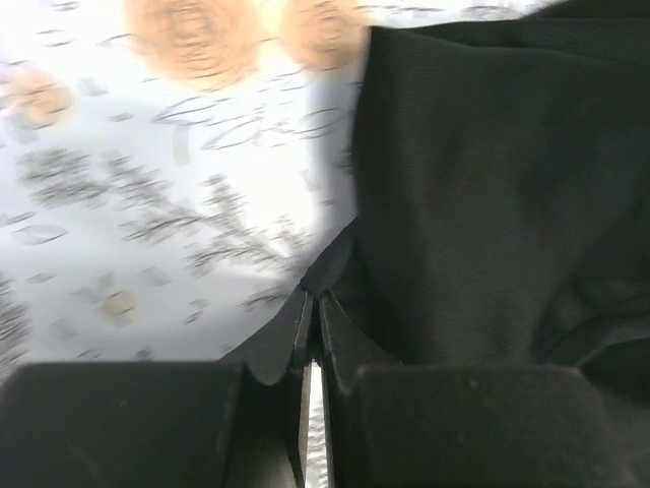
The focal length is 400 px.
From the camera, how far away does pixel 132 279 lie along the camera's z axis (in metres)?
0.13

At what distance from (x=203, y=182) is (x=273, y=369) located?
0.259ft

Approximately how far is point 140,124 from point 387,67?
3.25 inches

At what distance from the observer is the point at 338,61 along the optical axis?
13.6 centimetres

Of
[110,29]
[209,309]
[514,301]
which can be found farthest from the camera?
[514,301]

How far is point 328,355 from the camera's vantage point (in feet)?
0.28

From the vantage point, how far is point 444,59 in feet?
0.46

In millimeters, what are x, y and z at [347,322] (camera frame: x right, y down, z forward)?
(8, 20, 104)

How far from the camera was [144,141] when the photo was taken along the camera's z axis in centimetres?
12.4

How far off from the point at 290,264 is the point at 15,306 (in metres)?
0.09

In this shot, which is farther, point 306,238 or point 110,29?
point 306,238

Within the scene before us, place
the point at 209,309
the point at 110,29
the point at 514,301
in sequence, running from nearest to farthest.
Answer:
the point at 110,29, the point at 209,309, the point at 514,301

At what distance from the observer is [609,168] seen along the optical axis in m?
0.17

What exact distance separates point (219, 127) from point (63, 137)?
0.05 metres

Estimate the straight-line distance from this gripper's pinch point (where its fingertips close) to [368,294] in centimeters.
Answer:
2.2

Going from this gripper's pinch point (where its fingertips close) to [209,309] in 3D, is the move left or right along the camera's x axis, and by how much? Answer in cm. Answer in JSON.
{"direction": "left", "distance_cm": 3.7}

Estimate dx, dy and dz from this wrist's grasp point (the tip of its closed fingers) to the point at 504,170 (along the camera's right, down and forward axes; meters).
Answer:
(0.076, -0.049, 0.009)

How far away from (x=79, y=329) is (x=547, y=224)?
0.606ft

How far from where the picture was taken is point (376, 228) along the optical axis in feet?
0.48

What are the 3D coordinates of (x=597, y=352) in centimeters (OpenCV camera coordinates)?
(12.6, 4.7, 17.7)

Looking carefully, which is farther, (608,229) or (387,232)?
(608,229)

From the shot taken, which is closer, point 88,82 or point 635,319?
point 88,82

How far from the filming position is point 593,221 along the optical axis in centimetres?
17.3

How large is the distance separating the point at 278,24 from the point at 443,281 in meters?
0.10

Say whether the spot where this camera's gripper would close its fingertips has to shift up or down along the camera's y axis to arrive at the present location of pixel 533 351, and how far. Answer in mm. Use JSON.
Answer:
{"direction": "down", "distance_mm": 27}

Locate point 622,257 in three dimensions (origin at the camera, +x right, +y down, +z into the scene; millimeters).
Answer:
(140, 5, 180)

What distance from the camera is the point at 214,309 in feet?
0.47
